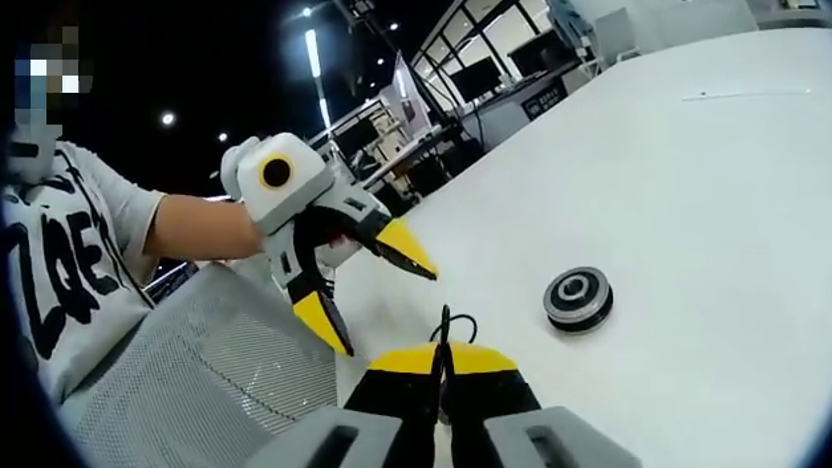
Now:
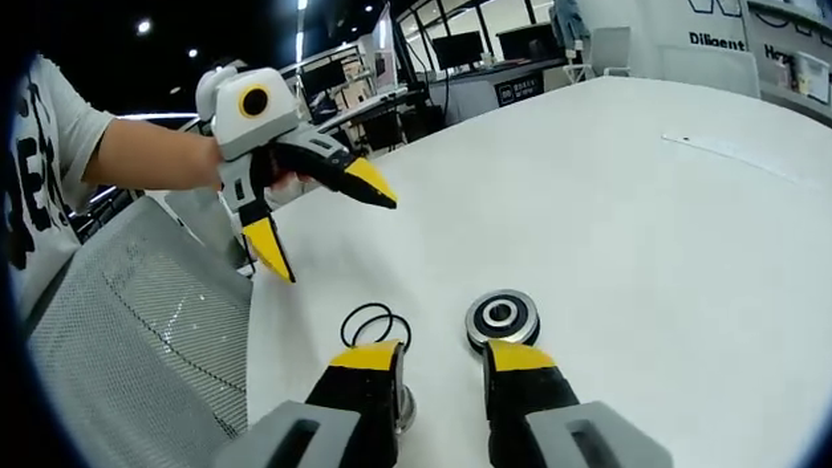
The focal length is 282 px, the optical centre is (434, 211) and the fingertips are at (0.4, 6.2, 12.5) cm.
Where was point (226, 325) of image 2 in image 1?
[313, 378]
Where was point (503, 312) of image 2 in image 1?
[576, 286]
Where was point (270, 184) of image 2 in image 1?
[329, 241]
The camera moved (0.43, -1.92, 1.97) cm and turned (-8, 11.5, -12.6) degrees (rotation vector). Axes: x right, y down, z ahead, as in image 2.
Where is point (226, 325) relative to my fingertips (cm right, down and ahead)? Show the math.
In image 1: (313, 378)
Lens distortion: too large to triangulate
Depth by eye ≈ 21.4 cm
Right of the camera ≈ -21.5 cm
Down from the camera ≈ 11.8 cm
Offset = (right, down, depth) − fingertips = (-21.5, 11.8, 21.4) − (0.4, 6.2, 12.5) = (-21.9, 5.6, 8.9) cm
Between the fingers? no
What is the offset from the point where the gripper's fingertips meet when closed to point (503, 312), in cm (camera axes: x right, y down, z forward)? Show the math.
In image 1: (576, 286)
Lens distortion: too large to triangulate
Depth by eye ≈ 14.9 cm
Right of the camera ≈ 3.9 cm
Down from the camera ≈ 5.7 cm
Offset = (right, down, depth) − fingertips = (3.9, 5.7, 14.9) − (0.4, 6.2, 12.5) = (3.5, -0.5, 2.4) cm
Between the fingers? no
